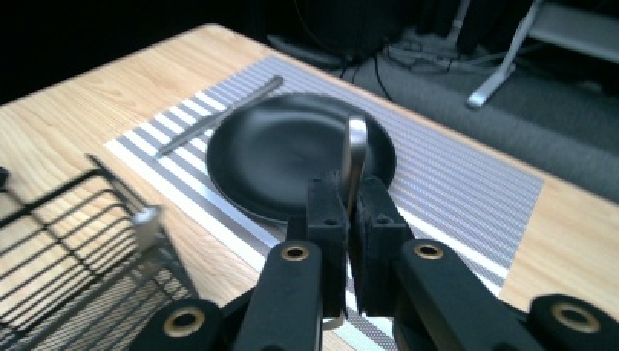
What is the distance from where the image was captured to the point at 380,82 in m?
1.705

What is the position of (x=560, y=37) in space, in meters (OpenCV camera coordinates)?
(1.076, -0.593, 1.404)

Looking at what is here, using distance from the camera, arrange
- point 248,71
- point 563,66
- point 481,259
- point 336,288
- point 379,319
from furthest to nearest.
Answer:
point 563,66 > point 248,71 > point 481,259 > point 379,319 > point 336,288

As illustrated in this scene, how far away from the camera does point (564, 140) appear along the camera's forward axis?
1457 mm

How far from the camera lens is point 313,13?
158.1 cm

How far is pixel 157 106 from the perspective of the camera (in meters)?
0.464

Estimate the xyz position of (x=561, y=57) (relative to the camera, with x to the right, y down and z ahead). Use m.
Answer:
(1.358, -0.636, 1.761)

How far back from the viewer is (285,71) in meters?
0.536

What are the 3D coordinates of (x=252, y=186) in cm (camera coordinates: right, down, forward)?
(-6.1, 1.1, 35.7)

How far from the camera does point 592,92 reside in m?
1.723

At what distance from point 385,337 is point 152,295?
0.647ft

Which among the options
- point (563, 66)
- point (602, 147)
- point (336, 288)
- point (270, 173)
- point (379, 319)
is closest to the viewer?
point (336, 288)

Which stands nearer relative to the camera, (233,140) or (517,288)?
(517,288)

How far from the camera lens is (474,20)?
171.6 cm

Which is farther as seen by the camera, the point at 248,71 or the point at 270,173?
the point at 248,71

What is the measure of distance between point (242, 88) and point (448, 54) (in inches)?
68.78

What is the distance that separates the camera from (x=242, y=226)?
0.337 m

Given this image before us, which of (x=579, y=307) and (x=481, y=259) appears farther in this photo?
(x=481, y=259)

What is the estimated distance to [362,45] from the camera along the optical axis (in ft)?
5.306

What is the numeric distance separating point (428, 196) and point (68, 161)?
16.42 inches

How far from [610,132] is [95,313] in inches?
79.33

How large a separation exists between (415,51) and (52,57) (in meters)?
1.700

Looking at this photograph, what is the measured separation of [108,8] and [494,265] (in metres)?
1.448
